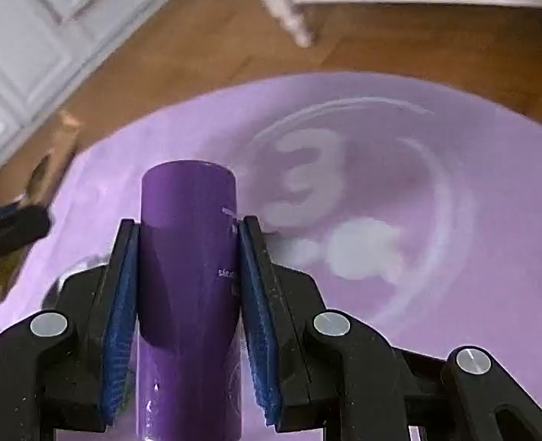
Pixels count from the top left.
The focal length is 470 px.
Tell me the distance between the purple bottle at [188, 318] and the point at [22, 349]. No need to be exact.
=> 4cm
